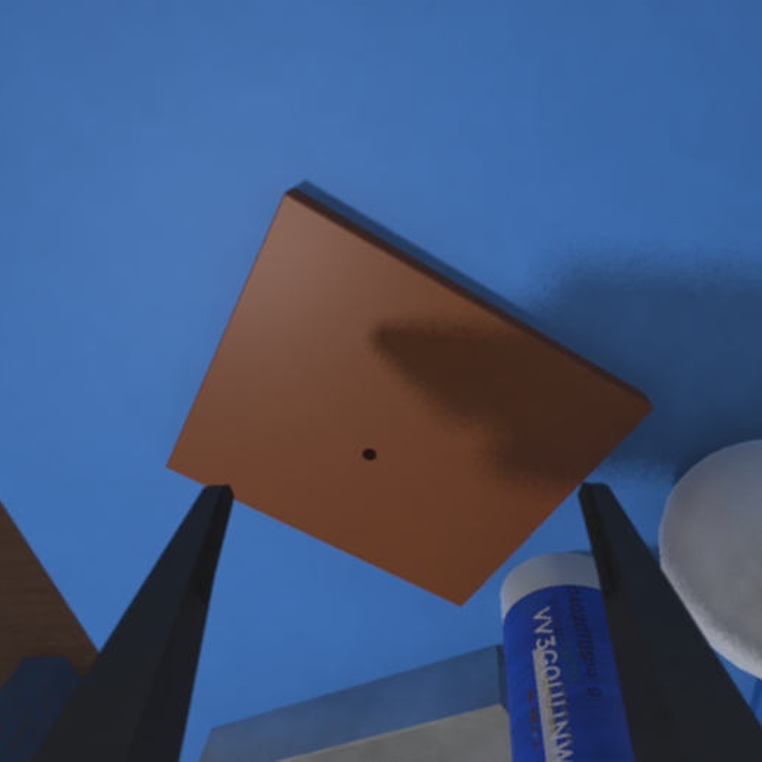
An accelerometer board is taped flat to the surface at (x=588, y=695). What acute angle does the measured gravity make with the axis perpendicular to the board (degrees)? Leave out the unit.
90

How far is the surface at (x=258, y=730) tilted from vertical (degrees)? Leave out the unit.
0

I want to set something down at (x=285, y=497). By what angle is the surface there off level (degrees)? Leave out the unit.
0

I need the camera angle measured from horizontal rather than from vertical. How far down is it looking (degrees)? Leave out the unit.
60

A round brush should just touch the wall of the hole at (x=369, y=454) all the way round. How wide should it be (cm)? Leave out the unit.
0.5

